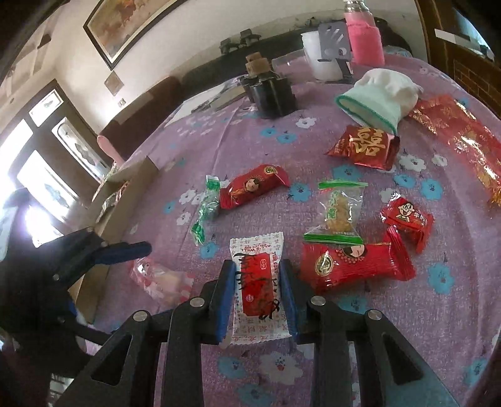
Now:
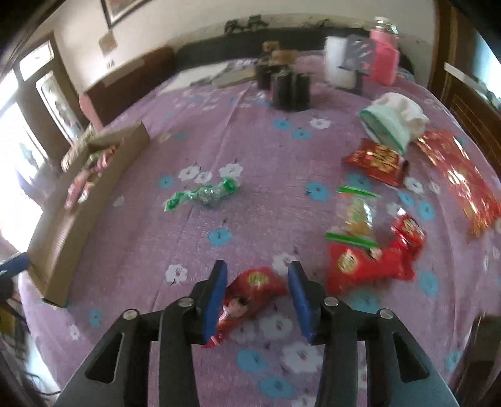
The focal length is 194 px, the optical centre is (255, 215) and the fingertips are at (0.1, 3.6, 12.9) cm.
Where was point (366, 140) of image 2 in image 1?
[350, 127]
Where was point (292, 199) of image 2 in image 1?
[274, 205]
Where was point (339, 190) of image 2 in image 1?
[320, 186]
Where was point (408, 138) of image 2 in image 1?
[400, 112]
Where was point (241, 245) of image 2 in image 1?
[226, 256]
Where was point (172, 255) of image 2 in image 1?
[173, 271]
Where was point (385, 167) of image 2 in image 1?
[372, 150]
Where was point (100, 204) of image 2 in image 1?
[119, 233]
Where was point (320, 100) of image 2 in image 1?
[307, 98]
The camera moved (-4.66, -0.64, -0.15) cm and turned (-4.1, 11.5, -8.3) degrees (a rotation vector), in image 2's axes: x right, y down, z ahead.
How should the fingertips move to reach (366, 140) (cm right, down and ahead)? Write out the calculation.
Match in image 1: (350, 127)
Lens distortion: too large to triangulate
Depth by eye: about 16.7 cm
Right of the camera: about 11.6 cm
Down from the camera: about -7.8 cm
From the fingertips = (right, down, depth) - fingertips = (11.6, -7.8, 16.7) - (0.1, 3.6, 12.9) = (11.5, -11.4, 3.8) cm
Between the fingers? no
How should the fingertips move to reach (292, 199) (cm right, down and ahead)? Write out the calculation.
Match in image 1: (274, 205)
Lens distortion: small
Corrected for the turn = (274, 205) rotated by (4.1, -11.5, 8.3) degrees = (237, 191)
Parallax in x = 237 - 292 = -55 px
Pixels from centre = 237 - 255 = -18 px
Depth = (focal length * move right - pixels from centre * move ahead) / parallax = (194 * (-4.66) - (-18) * (-0.15)) / (-55) = (-904.04 - 2.7) / (-55) = -906.74 / (-55) = 16.5 cm
Right of the camera = (x - centre x) * depth / focal length = (292 - 255) * 16.5 / 194 = 3.1 cm
Down from the camera = (y - centre y) * depth / focal length = (199 - 215) * 16.5 / 194 = -1.4 cm
From the fingertips = (right, down, depth) - fingertips = (3.1, -1.4, 16.5) - (0.1, 3.6, 12.9) = (3.0, -5.0, 3.6) cm
Between the fingers? no
